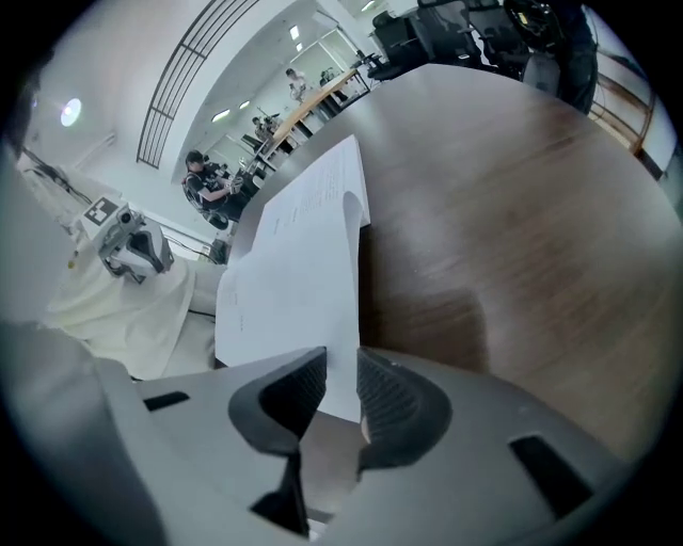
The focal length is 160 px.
<question>In three-dimensional space, how far apart are point 338,349 and point 276,223 (meters)? Leave out the unit.</question>
<answer>0.254</answer>
<question>Who's closer to the camera, point 472,322 or point 304,150?</question>
<answer>point 472,322</answer>
<question>Camera-to-point 353,219 range (meters)? Leave out the unit.</question>
<answer>0.139</answer>
<question>In this picture, how far from the camera is point 394,193 (meters)? Leave out the unit.</question>
<answer>0.149</answer>
<question>please estimate depth for point 338,349
Answer in meters. Leave out the unit.</question>
<answer>0.120</answer>
<question>Please tell me the depth of point 276,223 as seen from the camera. Answer in meters. Leave out the unit.</question>
<answer>0.287</answer>
<question>For this image, determine the depth of point 429,255. Answer in meters. Leave out the unit.</question>
<answer>0.111</answer>
